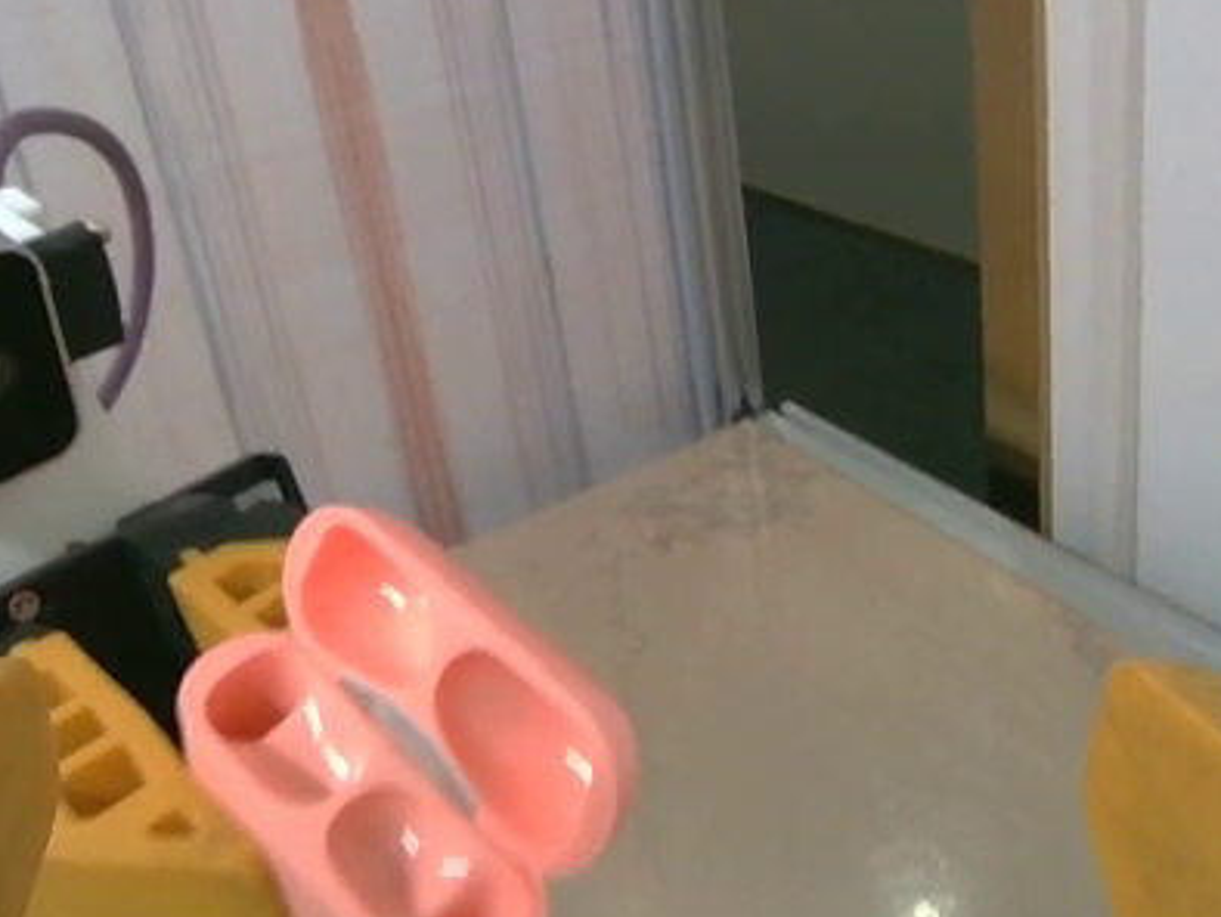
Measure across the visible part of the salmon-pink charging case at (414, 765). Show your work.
Real size ≈ 4.4 cm
Edges: (291, 911), (530, 630)
Apparent size = √((530 − 291)² + (911 − 630)²) = 369 px
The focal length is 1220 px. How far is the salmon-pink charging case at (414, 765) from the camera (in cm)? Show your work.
Distance from the camera = focal length × real size / apparent size = 1220 × 4.4 / 369 = 14.5 cm
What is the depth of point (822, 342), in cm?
277.0
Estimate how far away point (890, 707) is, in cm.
61.3
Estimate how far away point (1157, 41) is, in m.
0.625
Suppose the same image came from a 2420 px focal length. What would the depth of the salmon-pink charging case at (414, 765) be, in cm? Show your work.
Distance from the camera = focal length × real size / apparent size = 2420 × 4.4 / 369 = 28.9 cm
